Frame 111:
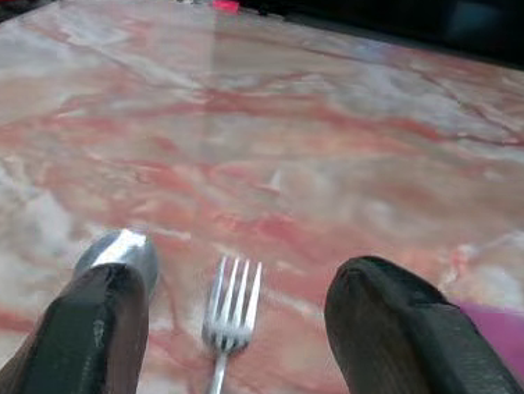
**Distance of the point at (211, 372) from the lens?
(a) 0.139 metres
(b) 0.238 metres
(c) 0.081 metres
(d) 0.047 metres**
b

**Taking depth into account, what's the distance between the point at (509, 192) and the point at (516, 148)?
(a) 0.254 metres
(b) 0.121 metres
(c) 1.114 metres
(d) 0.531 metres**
b

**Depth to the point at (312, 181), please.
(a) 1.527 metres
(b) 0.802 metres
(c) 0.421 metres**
c

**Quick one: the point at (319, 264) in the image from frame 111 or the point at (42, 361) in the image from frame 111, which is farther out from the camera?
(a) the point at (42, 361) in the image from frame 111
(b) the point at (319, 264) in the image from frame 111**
b

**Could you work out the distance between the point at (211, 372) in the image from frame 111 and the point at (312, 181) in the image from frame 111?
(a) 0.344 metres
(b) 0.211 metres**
b

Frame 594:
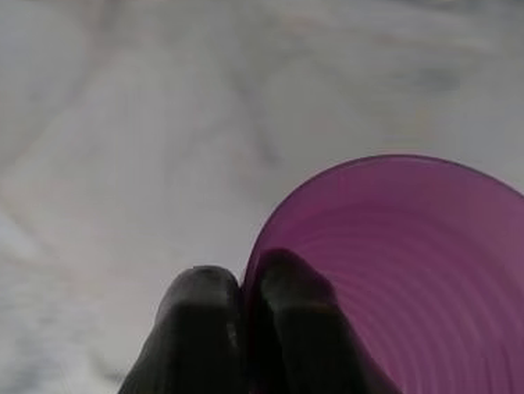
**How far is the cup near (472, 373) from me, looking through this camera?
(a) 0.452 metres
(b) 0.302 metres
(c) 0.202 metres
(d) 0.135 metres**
d

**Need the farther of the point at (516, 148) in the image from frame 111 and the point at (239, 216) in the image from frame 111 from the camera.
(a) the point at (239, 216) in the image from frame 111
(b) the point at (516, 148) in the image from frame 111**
b

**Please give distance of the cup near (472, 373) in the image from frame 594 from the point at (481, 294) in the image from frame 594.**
0.019 metres

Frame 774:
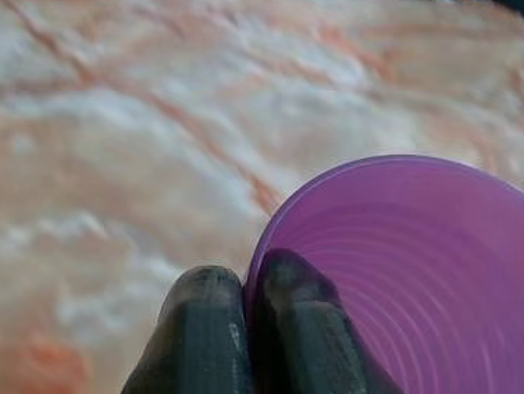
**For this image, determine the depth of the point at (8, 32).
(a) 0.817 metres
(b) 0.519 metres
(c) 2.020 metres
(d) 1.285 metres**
b

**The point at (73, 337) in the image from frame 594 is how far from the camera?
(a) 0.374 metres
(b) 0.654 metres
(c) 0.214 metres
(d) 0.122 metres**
b

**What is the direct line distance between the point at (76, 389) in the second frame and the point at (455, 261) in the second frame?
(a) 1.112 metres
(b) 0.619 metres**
b

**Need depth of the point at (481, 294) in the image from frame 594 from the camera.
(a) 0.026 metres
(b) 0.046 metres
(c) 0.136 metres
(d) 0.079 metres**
c

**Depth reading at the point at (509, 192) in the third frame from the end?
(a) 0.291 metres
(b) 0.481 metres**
b

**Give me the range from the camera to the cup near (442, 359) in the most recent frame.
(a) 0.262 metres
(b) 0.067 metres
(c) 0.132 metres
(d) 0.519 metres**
c

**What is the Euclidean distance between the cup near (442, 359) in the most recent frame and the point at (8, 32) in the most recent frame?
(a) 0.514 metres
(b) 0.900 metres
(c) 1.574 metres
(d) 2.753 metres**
a

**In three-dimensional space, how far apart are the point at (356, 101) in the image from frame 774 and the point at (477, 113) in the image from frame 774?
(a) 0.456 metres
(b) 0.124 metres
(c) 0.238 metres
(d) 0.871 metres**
b

